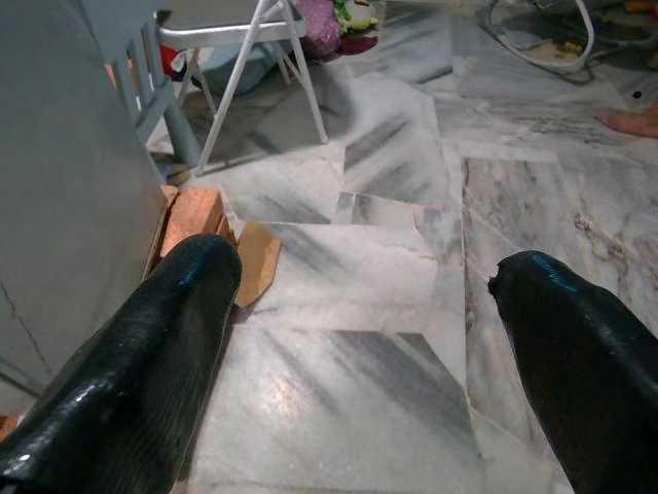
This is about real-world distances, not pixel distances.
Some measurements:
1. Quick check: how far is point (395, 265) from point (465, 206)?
About 29.7 centimetres, straight-line.
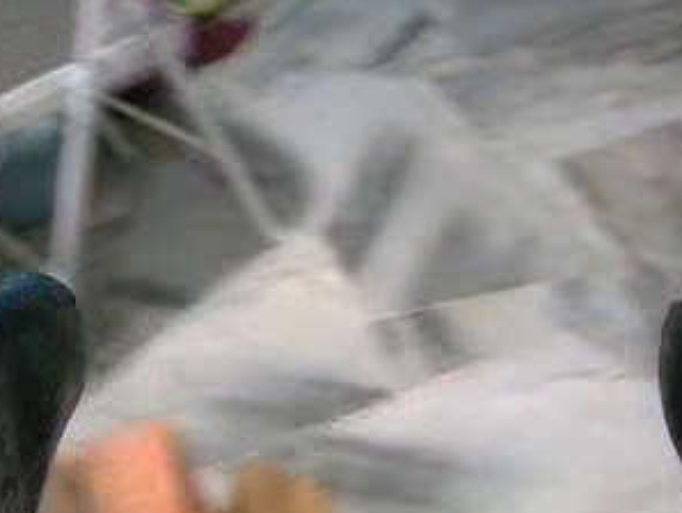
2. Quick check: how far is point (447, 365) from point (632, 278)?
About 26.9 centimetres, straight-line.
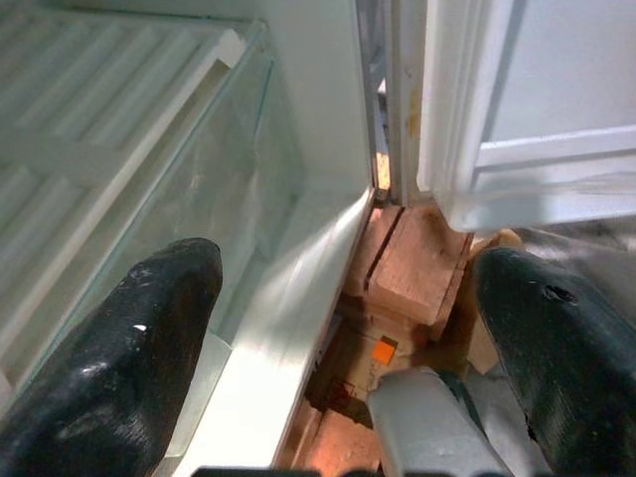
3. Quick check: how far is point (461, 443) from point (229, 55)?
About 31.2 centimetres, straight-line.
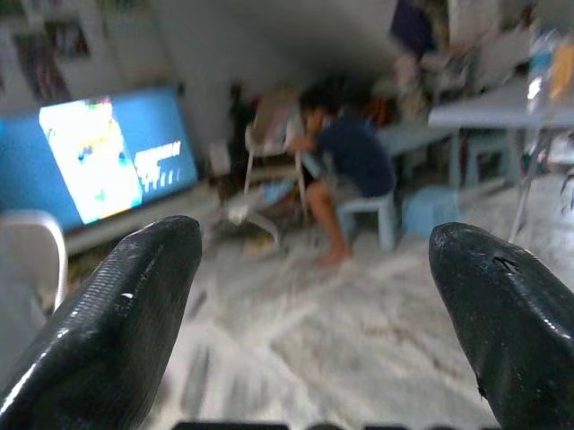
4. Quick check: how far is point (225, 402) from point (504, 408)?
About 129.1 centimetres, straight-line.
